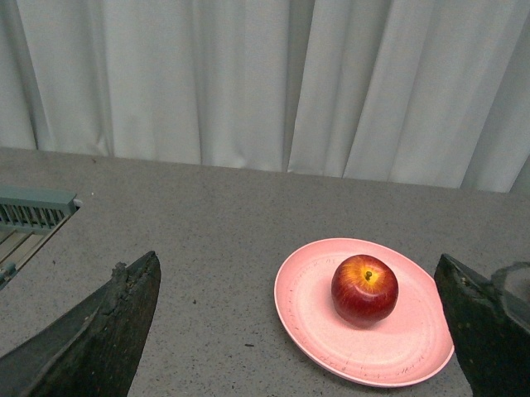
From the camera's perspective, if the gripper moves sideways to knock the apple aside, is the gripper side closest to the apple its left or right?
right
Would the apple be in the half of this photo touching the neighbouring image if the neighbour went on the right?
yes
